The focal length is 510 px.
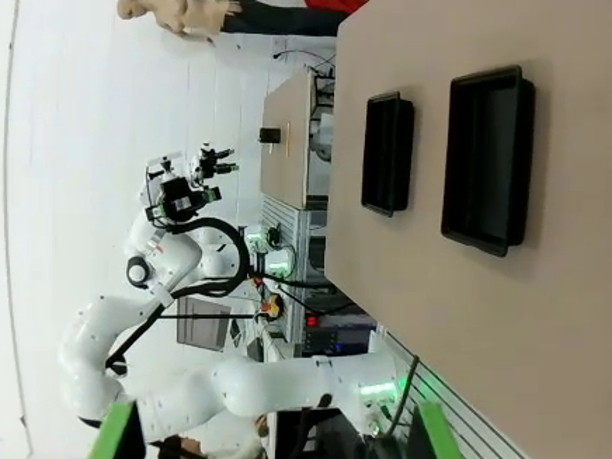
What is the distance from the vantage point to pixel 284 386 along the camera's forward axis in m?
1.006

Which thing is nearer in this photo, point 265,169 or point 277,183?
point 277,183

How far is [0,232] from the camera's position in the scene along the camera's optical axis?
114.91 inches

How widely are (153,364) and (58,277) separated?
95.5cm

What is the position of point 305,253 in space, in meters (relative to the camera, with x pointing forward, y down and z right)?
(2.166, 0.102, -0.002)

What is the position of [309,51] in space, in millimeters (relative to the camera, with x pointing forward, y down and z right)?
(3518, -1303, 39)

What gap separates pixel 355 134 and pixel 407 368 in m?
0.496

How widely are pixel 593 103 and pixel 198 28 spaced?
3.136 metres

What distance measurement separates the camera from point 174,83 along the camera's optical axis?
323.1cm

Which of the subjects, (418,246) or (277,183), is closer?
(418,246)

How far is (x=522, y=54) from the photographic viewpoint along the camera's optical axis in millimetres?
483

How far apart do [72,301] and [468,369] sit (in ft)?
10.278

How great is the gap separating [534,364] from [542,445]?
8.2 centimetres

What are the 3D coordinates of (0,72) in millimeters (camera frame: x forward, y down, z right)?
(2814, -1099, -2008)

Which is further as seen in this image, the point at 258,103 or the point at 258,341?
the point at 258,103

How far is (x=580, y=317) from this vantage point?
0.397 m

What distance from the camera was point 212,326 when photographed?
3.228 metres

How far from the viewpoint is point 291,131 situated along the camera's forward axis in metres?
2.324

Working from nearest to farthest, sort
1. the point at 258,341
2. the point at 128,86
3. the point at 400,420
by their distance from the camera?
1. the point at 400,420
2. the point at 258,341
3. the point at 128,86

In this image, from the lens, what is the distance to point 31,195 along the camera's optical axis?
117.17 inches

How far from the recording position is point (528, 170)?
47.3cm

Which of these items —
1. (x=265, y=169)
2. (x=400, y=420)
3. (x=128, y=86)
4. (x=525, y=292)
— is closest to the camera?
(x=525, y=292)

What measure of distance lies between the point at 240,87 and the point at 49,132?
4.388 feet
